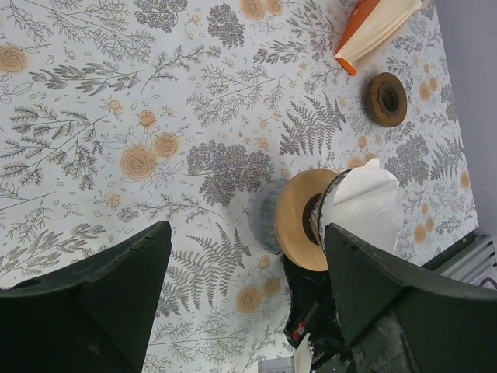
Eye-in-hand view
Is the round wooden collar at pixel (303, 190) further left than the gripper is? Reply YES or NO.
NO

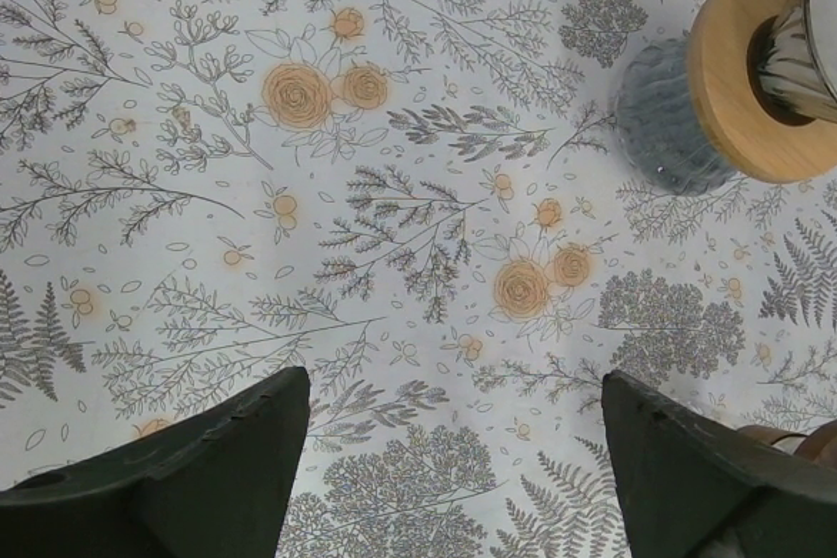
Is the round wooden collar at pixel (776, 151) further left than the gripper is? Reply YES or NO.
NO

